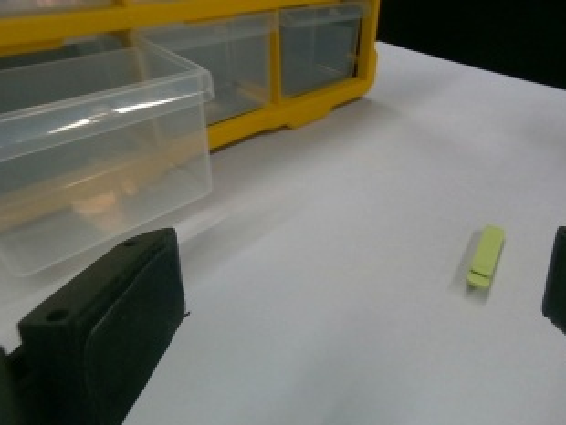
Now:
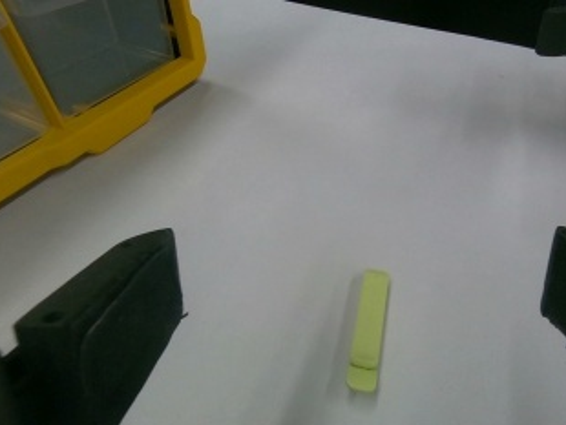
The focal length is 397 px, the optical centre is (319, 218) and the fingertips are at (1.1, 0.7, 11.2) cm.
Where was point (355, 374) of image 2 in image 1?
[473, 277]
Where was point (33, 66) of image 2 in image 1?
[278, 62]
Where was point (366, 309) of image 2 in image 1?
[485, 244]
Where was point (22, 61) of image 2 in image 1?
[272, 55]
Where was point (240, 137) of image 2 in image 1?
[392, 136]
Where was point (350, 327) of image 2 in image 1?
[471, 255]
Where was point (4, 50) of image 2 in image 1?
[266, 47]
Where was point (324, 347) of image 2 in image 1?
[449, 264]
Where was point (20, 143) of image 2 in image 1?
[251, 108]
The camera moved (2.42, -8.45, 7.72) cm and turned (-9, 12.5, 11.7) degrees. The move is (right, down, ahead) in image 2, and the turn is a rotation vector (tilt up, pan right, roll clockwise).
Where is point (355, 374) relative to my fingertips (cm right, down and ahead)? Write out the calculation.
Same point in image 1: (473, 277)
Lens distortion: small
With the camera's turn undone = (473, 277) rotated by (9, -12.5, -11.7) degrees = (382, 191)
Disparity in y = 191 - 374 = -183 px
Pixels from centre = 191 - 218 = -27 px
Depth = (focal length × move down - pixels from centre × move ahead) / disparity = (397 × (-8.45) - (-27) × 7.72) / (-183) = (-3354.65 - (-208.44)) / (-183) = -3146.21 / (-183) = 17.2 cm
Right of the camera = (x - centre x) × depth / focal length = (355 - 319) × 17.2 / 397 = 1.6 cm
Down from the camera = (y - centre y) × depth / focal length = (374 - 218) × 17.2 / 397 = 6.8 cm
Offset = (right, down, depth) - fingertips = (1.6, 6.8, 17.2) - (1.1, 0.7, 11.2) = (0.5, 6.1, 6.0) cm
Between the fingers? no
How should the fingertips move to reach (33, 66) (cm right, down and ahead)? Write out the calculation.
Same point in image 1: (278, 62)
Lens distortion: small
With the camera's turn undone = (278, 62) rotated by (9, -12.5, -11.7) degrees = (137, -4)
Disparity in x = 137 - 33 = 104 px
Pixels from centre = 137 - 319 = -182 px
Depth = (focal length × move right - pixels from centre × move ahead) / disparity = (397 × 2.42 - (-182) × 7.72) / 104 = (960.74 - (-1405.04)) / 104 = 2365.78 / 104 = 22.7 cm
Right of the camera ≈ -16.5 cm
Down from the camera ≈ -8.8 cm
Offset = (right, down, depth) - fingertips = (-16.5, -8.8, 22.7) - (1.1, 0.7, 11.2) = (-17.6, -9.5, 11.5) cm
Between the fingers? no
